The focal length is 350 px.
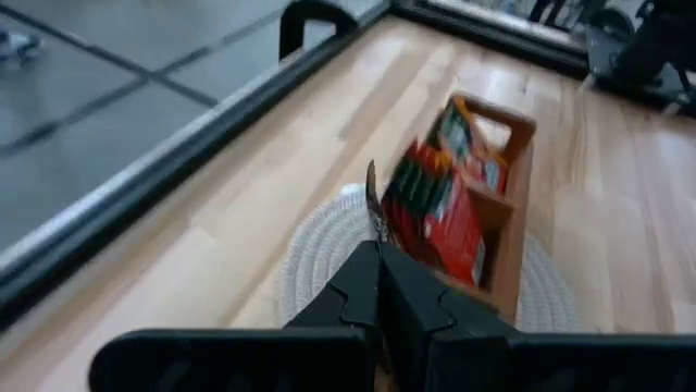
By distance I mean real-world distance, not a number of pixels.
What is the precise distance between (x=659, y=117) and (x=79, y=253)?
2.101 ft

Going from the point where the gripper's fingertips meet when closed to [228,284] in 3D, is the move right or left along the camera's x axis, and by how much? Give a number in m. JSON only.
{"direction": "left", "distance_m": 0.085}

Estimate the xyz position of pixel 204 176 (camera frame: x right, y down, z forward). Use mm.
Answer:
(-113, -17, 272)

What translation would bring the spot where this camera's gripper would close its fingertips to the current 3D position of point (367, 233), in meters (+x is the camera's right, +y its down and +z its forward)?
(0.002, 0.006, 0.142)

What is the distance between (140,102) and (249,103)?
163.8 centimetres

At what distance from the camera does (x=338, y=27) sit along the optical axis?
0.447m

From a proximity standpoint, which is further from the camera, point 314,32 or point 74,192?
point 74,192

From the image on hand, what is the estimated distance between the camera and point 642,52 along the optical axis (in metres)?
0.462

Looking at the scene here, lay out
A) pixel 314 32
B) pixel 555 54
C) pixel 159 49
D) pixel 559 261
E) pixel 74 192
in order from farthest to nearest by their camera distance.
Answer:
pixel 159 49, pixel 74 192, pixel 555 54, pixel 314 32, pixel 559 261

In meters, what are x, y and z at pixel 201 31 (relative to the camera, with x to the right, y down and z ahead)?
(-0.948, -1.069, 2.229)

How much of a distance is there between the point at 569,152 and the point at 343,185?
25.6 cm

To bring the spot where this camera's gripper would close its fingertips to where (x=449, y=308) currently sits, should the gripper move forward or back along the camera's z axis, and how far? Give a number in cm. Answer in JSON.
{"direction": "back", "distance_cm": 4.4}

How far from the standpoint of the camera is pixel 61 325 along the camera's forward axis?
18.6cm

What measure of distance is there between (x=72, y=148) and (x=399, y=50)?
149.2cm

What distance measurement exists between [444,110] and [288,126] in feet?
0.476

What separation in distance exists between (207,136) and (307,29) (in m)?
0.249

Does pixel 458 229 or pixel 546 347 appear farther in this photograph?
pixel 458 229

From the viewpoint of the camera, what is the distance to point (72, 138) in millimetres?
1429

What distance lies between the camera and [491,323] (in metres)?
0.060

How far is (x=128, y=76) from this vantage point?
1.777 m

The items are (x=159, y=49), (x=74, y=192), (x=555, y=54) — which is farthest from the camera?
(x=159, y=49)

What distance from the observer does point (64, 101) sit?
1.573 meters

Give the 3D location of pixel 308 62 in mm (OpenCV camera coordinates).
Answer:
(-47, -151, 390)

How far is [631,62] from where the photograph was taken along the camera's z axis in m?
0.474

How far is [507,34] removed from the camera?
550 millimetres

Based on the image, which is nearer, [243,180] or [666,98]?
[243,180]

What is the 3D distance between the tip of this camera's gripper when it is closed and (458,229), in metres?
0.099
